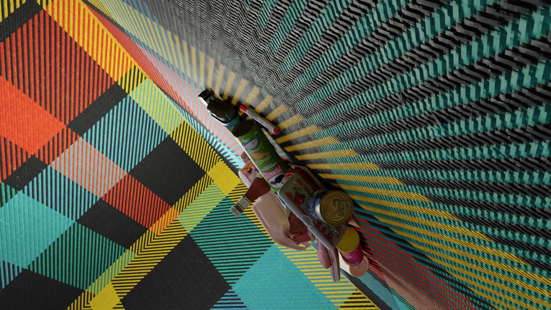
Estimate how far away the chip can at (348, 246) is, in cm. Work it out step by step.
Edge pixels: (344, 233), (360, 262)
Real size parallel to the image plane ≈ 10.0 cm
Size in the image = √((360 − 344)² + (262 − 233)²) = 33 px
Focal length ≈ 390 px
Depth = focal length × real size / size in the image = 390 × 10.0 / 33 = 118.2 cm
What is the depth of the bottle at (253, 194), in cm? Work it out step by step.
Edge pixels: (264, 177), (237, 216)
Real size parallel to the image plane ≈ 13.8 cm
Size in the image = √((264 − 237)² + (216 − 177)²) = 47 px
Depth = focal length × real size / size in the image = 390 × 13.8 / 47 = 114.5 cm
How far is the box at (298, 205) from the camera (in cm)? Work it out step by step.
Edge pixels: (285, 181), (340, 240)
Real size parallel to the image plane ≈ 20.1 cm
Size in the image = √((340 − 285)² + (240 − 181)²) = 81 px
Depth = focal length × real size / size in the image = 390 × 20.1 / 81 = 96.8 cm
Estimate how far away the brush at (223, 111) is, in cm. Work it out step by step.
Edge pixels: (209, 101), (238, 122)
Real size parallel to the image plane ≈ 9.9 cm
Size in the image = √((238 − 209)² + (122 − 101)²) = 36 px
Depth = focal length × real size / size in the image = 390 × 9.9 / 36 = 107.2 cm
